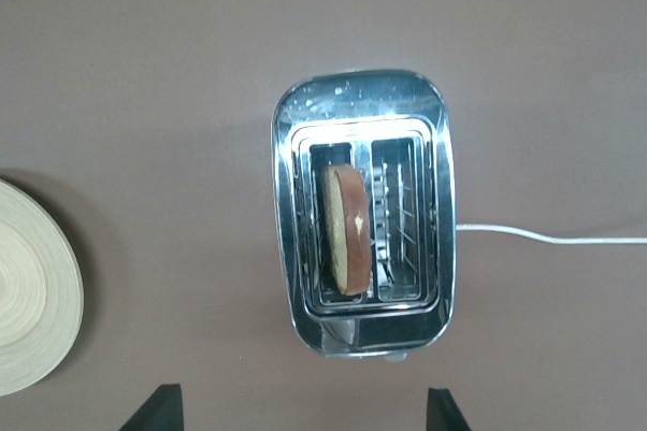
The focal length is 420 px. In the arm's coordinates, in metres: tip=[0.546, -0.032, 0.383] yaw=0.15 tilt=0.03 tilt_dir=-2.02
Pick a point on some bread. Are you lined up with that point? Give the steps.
Bread: at (347, 217)
Going straight down, the gripper lands at: (327, 278)
Gap right in the image ≈ 0.018 m
Gap up in the image ≈ 0.060 m
Image right, in the arm's axes = (cos(yaw), sin(yaw)) = (cos(0.15), sin(0.15)) = (0.989, 0.149)
Image up, in the arm's axes = (-sin(yaw), cos(yaw)) = (-0.149, 0.989)
Move = gap right × image right + gap up × image up = 0.018 × (0.989, 0.149) + 0.060 × (-0.149, 0.989) = (0.009, 0.062) m
Goal = tip + move = (0.546, -0.032) + (0.009, 0.062) = (0.555, 0.030) m
Length of the move = √(0.009² + 0.062²) = 0.063 m
Lined up (within 0.02 m)? 0.063 ≥ 0.02, so no
